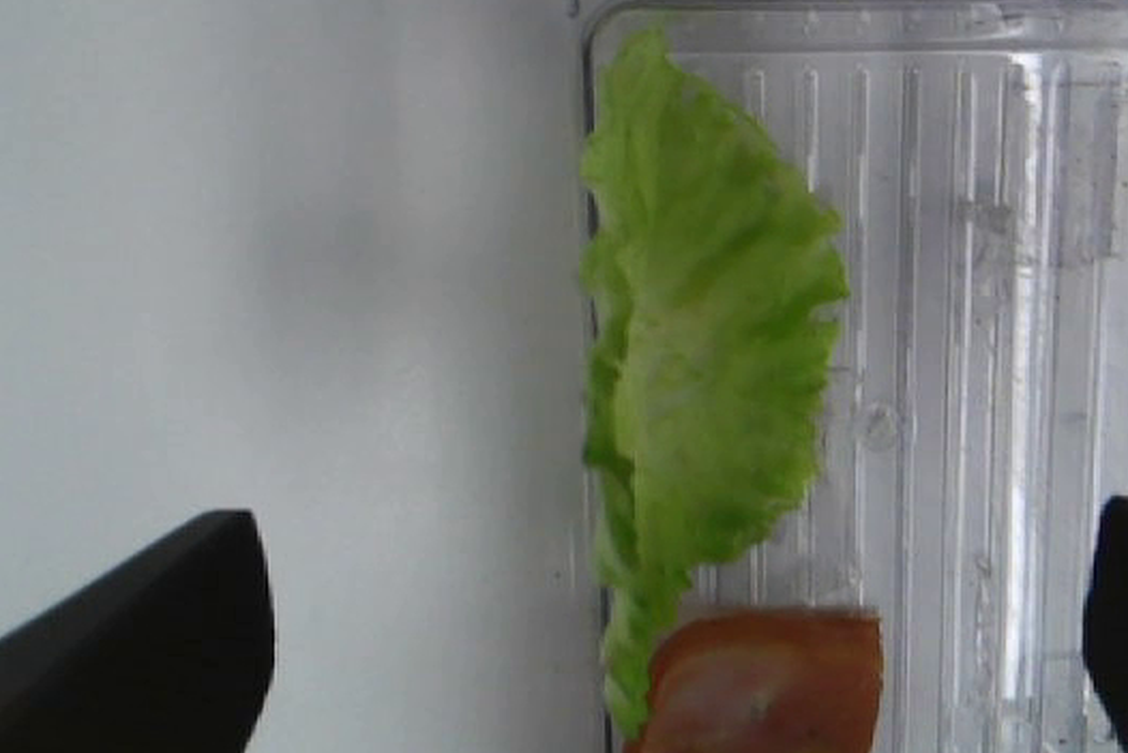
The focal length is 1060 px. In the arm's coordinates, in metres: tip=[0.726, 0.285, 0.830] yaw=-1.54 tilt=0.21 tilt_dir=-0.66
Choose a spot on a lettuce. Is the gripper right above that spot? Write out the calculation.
Lettuce: pixel (713, 267)
Spot straight below the gripper: (601, 354)
Gap right in the picture ~ 0.022 m
Gap up in the picture ~ 0.019 m
Picture right, in the arm's axes = (cos(yaw), sin(yaw)) = (cos(-1.54), sin(-1.54)) = (0.031, -1.000)
Picture up, in the arm's axes = (-sin(yaw), cos(yaw)) = (1.000, 0.031)
Move = gap right * picture right + gap up * picture up = 0.022 * (0.031, -1.000) + 0.019 * (1.000, 0.031) = (0.020, -0.021) m
Goal = tip + move = (0.726, 0.285) + (0.020, -0.021) = (0.746, 0.264) m
Length of the move = sqrt(0.020**2 + (-0.021)**2) = 0.029 m
Lined up (within 0.02 m)? 0.029 >= 0.02, so no
